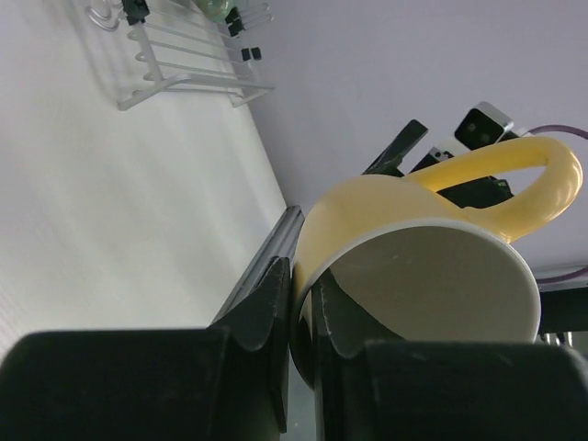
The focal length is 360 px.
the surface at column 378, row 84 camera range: 721 millimetres
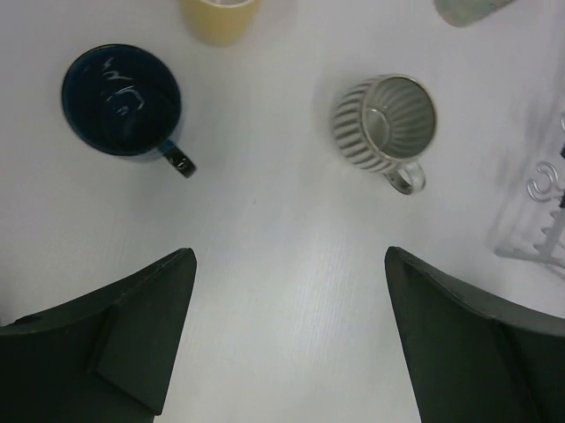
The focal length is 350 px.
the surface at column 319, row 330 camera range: 407 millimetres
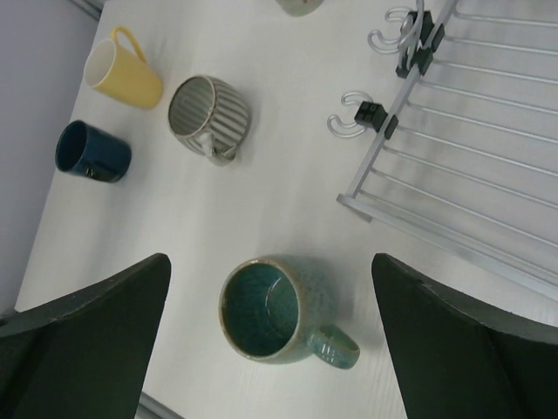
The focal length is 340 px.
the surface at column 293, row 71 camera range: 458 millimetres
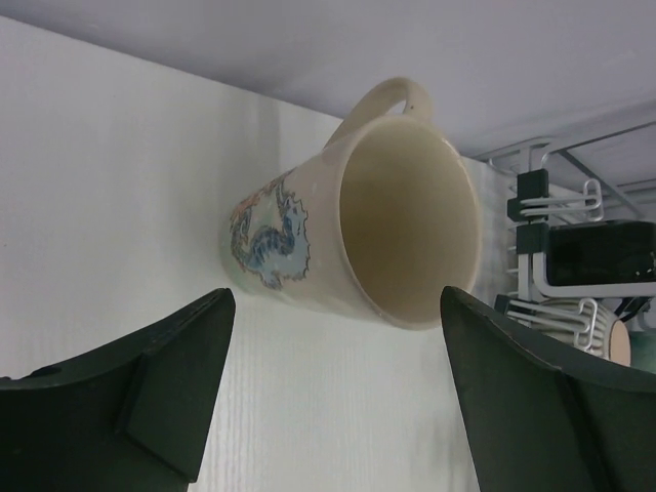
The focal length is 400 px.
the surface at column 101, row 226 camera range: 221 millimetres
